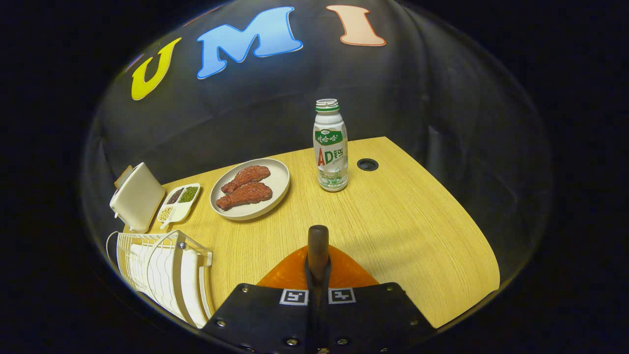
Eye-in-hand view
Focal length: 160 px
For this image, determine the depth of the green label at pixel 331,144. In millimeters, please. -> about 244 millimeters
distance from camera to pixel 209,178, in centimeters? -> about 43.0 centimeters
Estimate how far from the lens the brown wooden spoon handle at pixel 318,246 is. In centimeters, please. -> about 10.0 centimeters
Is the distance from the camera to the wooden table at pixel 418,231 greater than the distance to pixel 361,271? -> yes
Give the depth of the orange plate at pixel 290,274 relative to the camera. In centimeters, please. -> about 9.0 centimeters
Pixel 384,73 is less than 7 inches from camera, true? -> no
